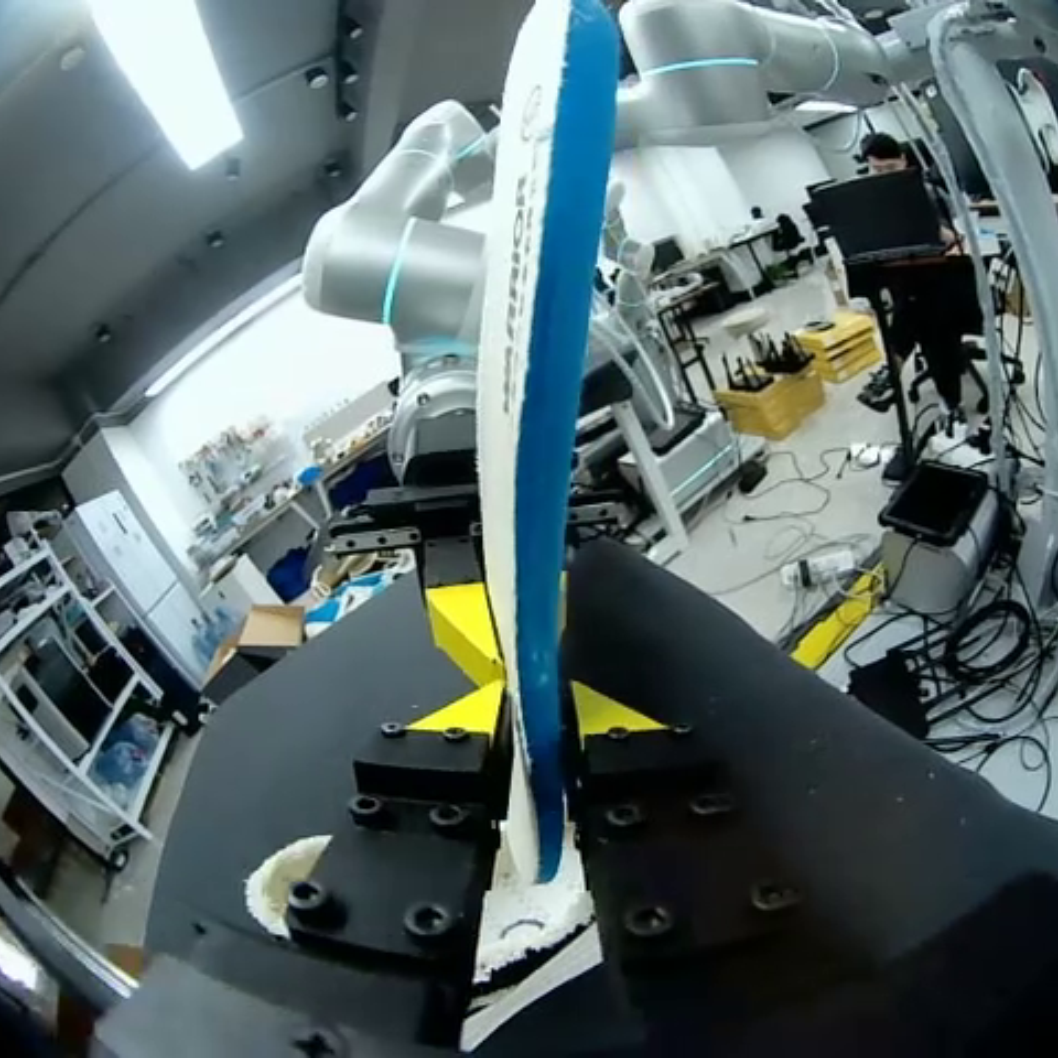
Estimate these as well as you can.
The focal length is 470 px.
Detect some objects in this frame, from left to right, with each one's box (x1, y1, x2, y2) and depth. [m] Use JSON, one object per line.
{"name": "cardboard box", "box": [203, 606, 306, 705], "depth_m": 1.271}
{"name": "white cabinet", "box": [203, 553, 282, 624], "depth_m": 2.992}
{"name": "yellow crate", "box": [716, 368, 824, 441], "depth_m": 1.919}
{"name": "white stool", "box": [721, 306, 769, 342], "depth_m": 2.489}
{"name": "yellow crate", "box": [794, 313, 882, 384], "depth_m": 2.040}

